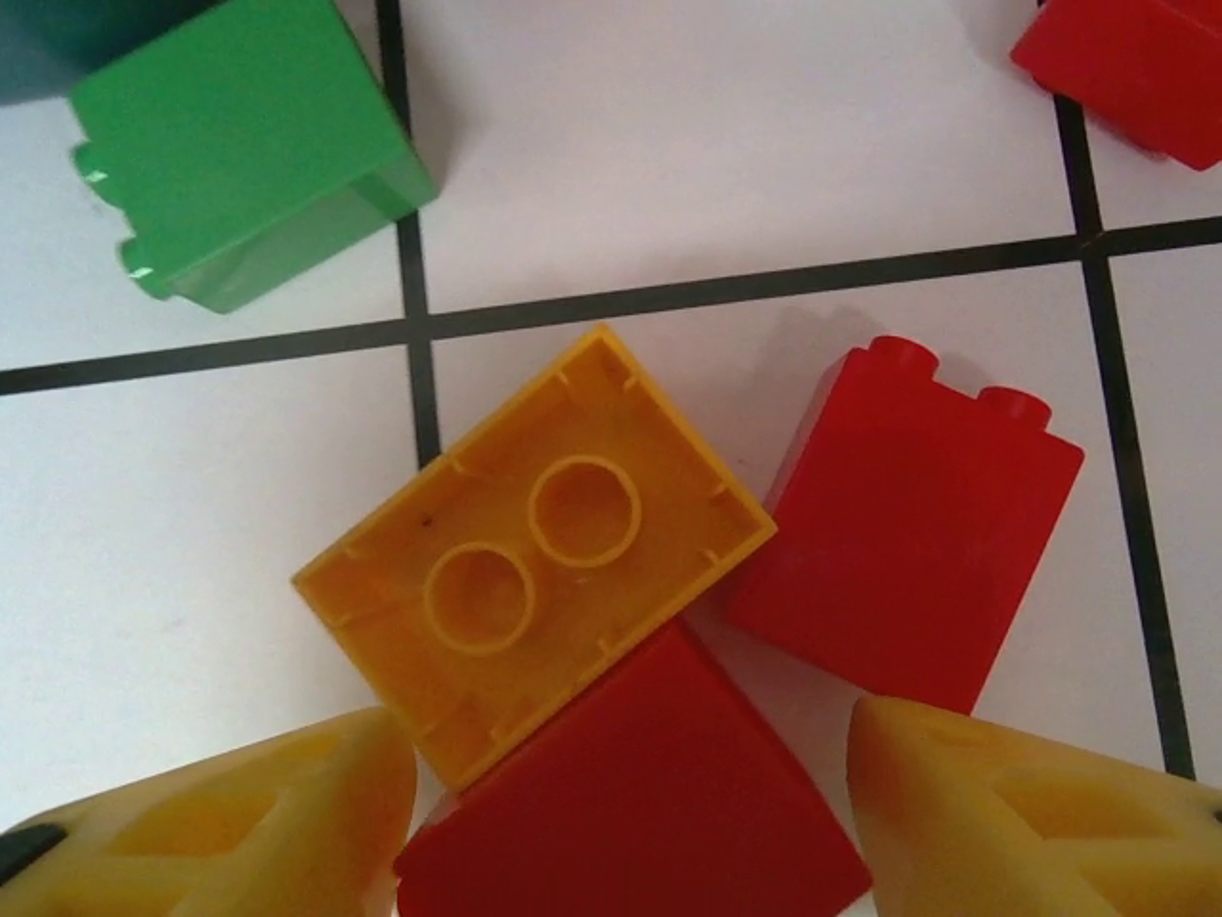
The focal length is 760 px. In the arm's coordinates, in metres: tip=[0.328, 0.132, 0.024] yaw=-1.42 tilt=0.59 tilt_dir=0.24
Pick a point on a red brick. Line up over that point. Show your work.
Red brick: pixel (631, 765)
Going straight down, the gripper lands at: (627, 745)
Gap right in the picture ≈ 0.001 m
Gap up in the picture ≈ 0.001 m
Picture right, in the arm's axes = (cos(yaw), sin(yaw)) = (cos(-1.42), sin(-1.42)) = (0.150, -0.989)
Picture up, in the arm's axes = (-sin(yaw), cos(yaw)) = (0.989, 0.150)
Move = gap right × picture right + gap up × picture up = 0.001 × (0.150, -0.989) + 0.001 × (0.989, 0.150) = (0.001, -0.001) m
Goal = tip + move = (0.328, 0.132) + (0.001, -0.001) = (0.329, 0.131) m
Length of the move = √(0.001² + (-0.001)²) = 0.001 m
Lined up before the move (within 0.02 m)? 0.001 < 0.02, so yes
